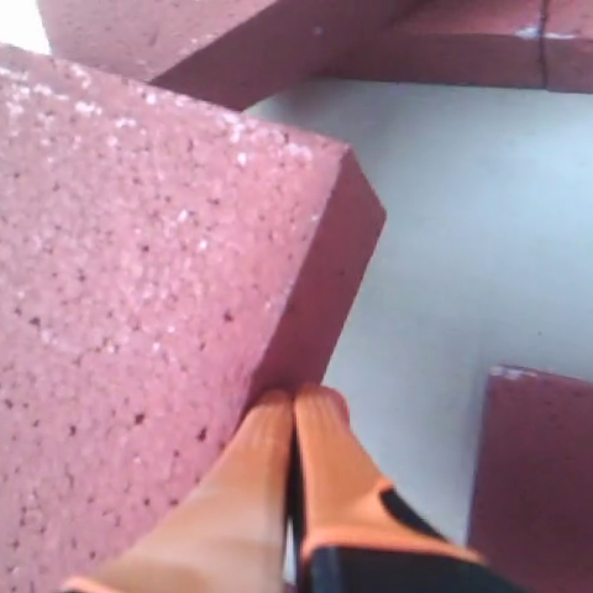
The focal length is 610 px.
Input: What is the separation between the fingertips and the brick at column 584, row 499? A rough figure will do.
Output: The distance from the fingertips to the brick at column 584, row 499 is 5 inches.
